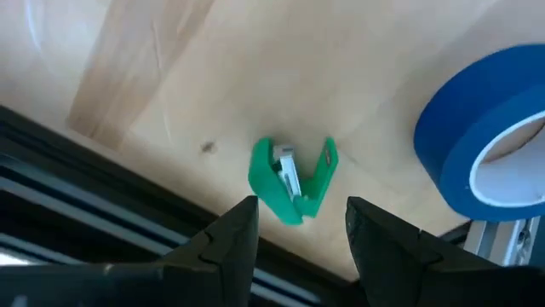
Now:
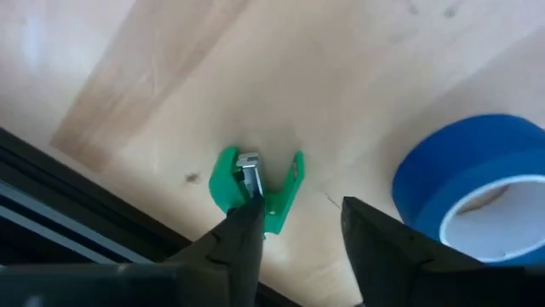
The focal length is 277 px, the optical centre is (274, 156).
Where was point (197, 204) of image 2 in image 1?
[216, 174]
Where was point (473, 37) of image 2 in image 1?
out of view
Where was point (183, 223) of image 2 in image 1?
[203, 195]
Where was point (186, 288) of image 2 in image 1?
on the gripper
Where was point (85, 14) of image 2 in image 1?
out of view
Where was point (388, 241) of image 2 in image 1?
on the gripper
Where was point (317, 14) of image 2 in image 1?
out of view
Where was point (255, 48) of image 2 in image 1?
out of view
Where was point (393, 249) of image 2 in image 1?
on the gripper
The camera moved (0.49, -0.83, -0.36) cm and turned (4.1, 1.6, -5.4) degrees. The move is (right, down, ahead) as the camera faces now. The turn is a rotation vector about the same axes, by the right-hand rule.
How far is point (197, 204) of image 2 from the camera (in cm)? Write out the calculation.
Same point in image 1: (216, 174)
Lens distortion: small
Without the rotation = (216, 174) rotated by (-4.1, -1.6, 5.4) degrees = (205, 188)
Parallax in y = 188 - 204 = -16 px
Pixels from centre = 188 - 156 = 32 px
Depth = (focal length * move down - pixels from centre * move ahead) / parallax = (277 * (-0.83) - 32 * (-0.36)) / (-16) = (-229.91 - (-11.52)) / (-16) = -218.39 / (-16) = 13.6 cm
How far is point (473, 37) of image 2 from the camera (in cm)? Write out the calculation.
Same point in image 1: out of view, so can't triangulate
Estimated depth ≈ 8.4 cm
